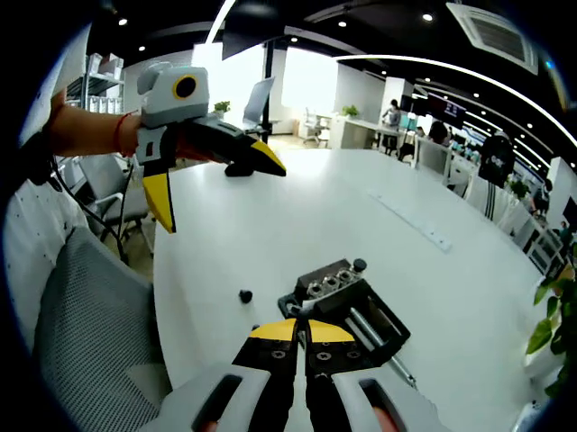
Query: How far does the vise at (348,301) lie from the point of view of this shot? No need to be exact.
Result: 21 cm.
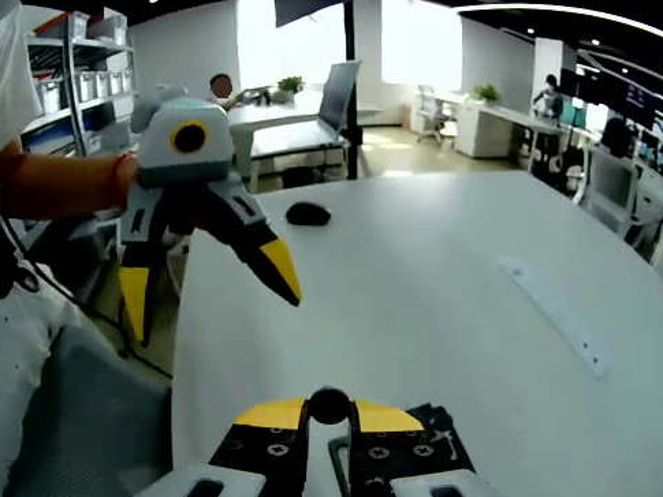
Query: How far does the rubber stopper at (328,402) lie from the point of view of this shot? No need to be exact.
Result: 11 cm.
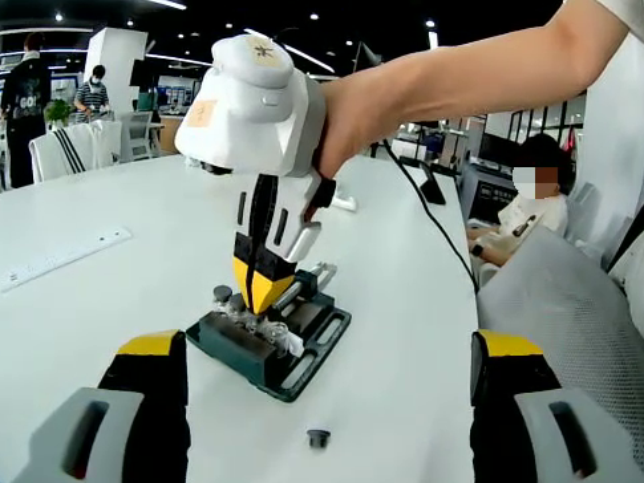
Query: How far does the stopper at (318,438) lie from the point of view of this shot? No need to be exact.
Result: 18 cm.
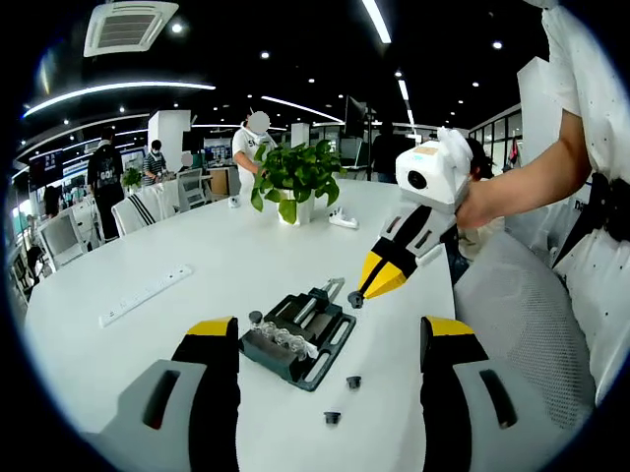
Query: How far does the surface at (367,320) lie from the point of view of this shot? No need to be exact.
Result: 32 cm.
